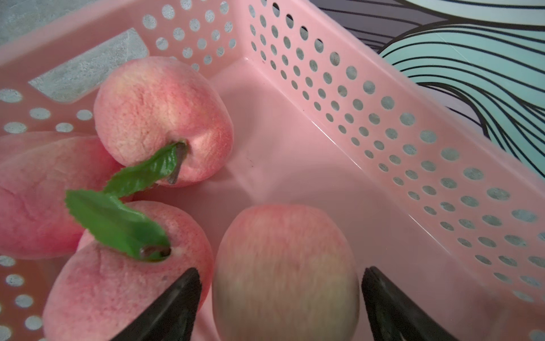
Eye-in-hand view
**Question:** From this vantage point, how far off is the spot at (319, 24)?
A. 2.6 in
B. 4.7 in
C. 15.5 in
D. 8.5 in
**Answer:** B

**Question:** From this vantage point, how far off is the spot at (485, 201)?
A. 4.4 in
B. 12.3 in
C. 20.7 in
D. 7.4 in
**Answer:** A

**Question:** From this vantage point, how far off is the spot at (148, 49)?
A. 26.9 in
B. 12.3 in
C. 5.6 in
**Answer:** C

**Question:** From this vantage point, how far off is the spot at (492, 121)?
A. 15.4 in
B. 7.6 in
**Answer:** B

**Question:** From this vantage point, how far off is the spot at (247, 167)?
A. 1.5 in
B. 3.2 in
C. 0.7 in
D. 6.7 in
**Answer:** D

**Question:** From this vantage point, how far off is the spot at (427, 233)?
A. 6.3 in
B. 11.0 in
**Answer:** A

